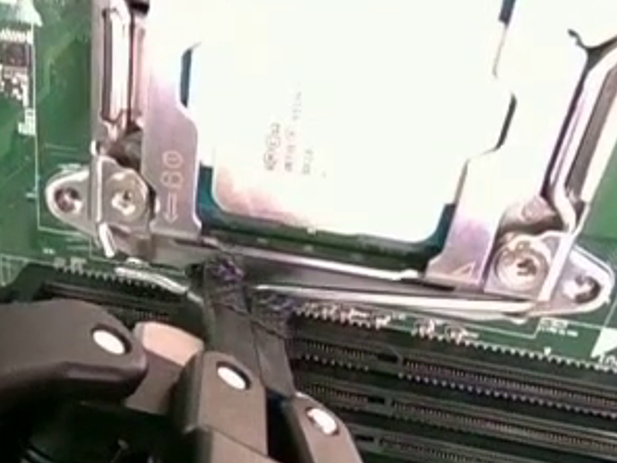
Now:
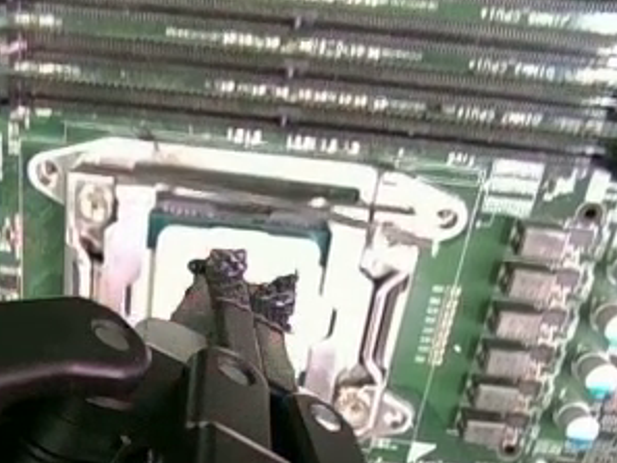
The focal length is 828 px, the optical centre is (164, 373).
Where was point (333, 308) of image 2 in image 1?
[512, 97]
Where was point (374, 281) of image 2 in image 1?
[589, 51]
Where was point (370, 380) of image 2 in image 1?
[556, 223]
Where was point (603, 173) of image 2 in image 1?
out of view
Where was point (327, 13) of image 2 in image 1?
out of view
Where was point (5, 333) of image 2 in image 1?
on the gripper
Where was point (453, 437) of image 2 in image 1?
out of view
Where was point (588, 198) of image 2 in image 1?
out of view
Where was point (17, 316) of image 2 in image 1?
on the gripper
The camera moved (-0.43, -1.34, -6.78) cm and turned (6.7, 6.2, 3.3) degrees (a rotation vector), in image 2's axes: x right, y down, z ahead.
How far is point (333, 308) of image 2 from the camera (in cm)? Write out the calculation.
Same point in image 1: (512, 97)
Lens distortion: small
Without the rotation = (512, 97) rotated by (-6.7, -6.2, -3.3) degrees = (389, 193)
Shift in y = 193 - 308 = -115 px
Pixels from centre = 193 - 373 = -180 px
Depth = (focal length * move down - pixels from centre * move ahead) / shift = (828 * (-1.34) - (-180) * (-6.78)) / (-115) = (-1109.52 - 1220.4) / (-115) = -2329.92 / (-115) = 20.3 cm
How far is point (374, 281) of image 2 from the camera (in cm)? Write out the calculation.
Same point in image 1: (589, 51)
Lens distortion: small
Without the rotation = (589, 51) rotated by (-6.7, -6.2, -3.3) degrees = (453, 151)
Shift in y = 151 - 281 = -130 px
Pixels from centre = 151 - 373 = -222 px
Depth = (focal length * move down - pixels from centre * move ahead) / shift = (828 * (-1.34) - (-222) * (-6.78)) / (-130) = (-1109.52 - 1505.16) / (-130) = -2614.68 / (-130) = 20.1 cm
